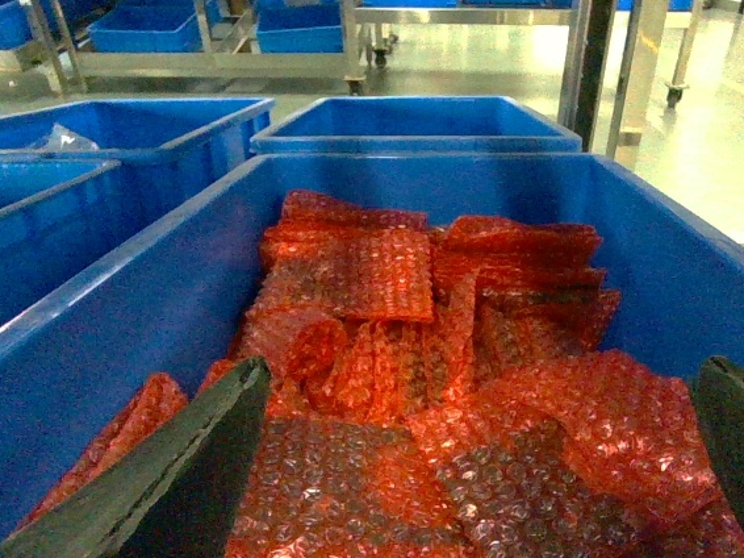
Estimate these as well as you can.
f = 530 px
<question>How far is the large blue bin at 54,380 in front of your fingers, counting only the direction they point?</question>
<answer>8.6 cm</answer>
<question>Which way is the large blue bin at 54,380 from the gripper, left or right?</question>
<answer>left</answer>
<question>in gripper frame, up/down to the large blue bin at 54,380?</question>
<answer>down 8.7 cm</answer>
